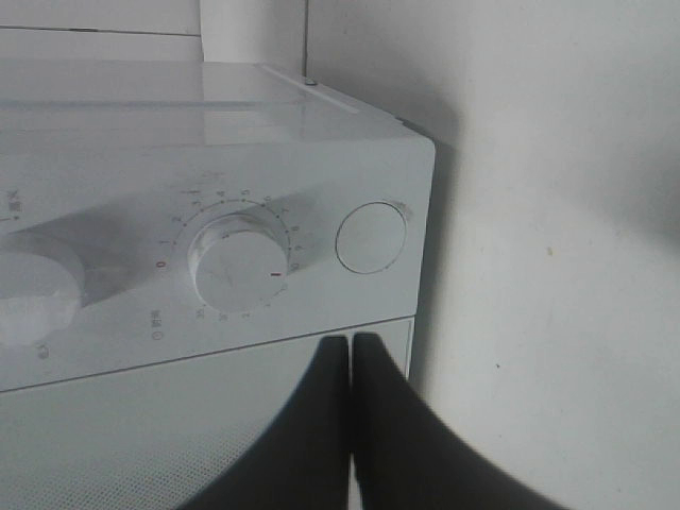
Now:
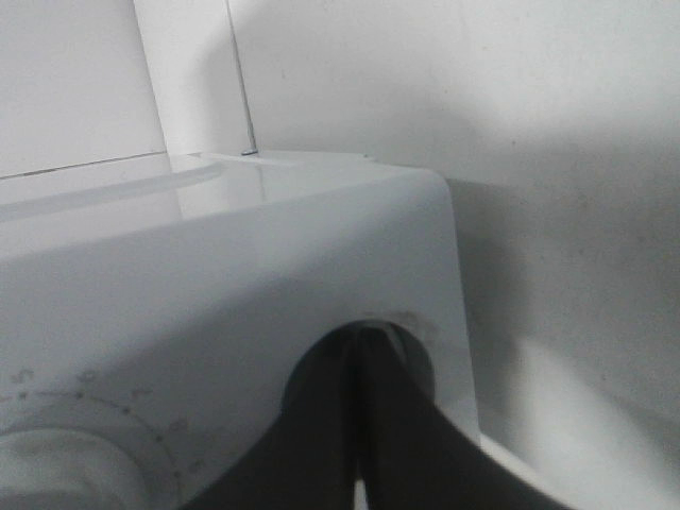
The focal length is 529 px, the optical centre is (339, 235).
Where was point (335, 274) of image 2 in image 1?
[373, 178]
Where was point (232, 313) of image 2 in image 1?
[327, 186]
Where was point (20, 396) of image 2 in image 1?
[242, 200]
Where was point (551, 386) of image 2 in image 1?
[460, 253]
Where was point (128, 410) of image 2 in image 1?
[278, 216]
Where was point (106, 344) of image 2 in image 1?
[277, 187]
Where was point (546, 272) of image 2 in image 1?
[470, 198]
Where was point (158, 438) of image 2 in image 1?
[287, 231]
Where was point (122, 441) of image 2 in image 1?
[274, 228]
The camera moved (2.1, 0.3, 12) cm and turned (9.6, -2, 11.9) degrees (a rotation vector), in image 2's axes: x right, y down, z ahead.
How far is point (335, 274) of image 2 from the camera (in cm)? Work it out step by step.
Match in image 1: (373, 178)
Lens distortion: small
Without the rotation = (373, 178) rotated by (-9.6, 2, -11.9) degrees = (388, 259)
Parallax in x = 388 - 335 = 53 px
Pixels from centre = 388 - 339 = 49 px
Depth = (focal length * move right - pixels from centre * move ahead) / parallax = (529 * 2.1 - 49 * 12) / 53 = (1110.9 - 588) / 53 = 522.9 / 53 = 9.9 cm
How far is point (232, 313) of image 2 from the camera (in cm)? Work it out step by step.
Match in image 1: (327, 186)
Lens distortion: small
Without the rotation = (327, 186) rotated by (-9.6, 2, -11.9) degrees = (345, 276)
Parallax in x = 345 - 232 = 113 px
Pixels from centre = 345 - 339 = 6 px
Depth = (focal length * move right - pixels from centre * move ahead) / parallax = (529 * 2.1 - 6 * 12) / 113 = (1110.9 - 72) / 113 = 1038.9 / 113 = 9.2 cm
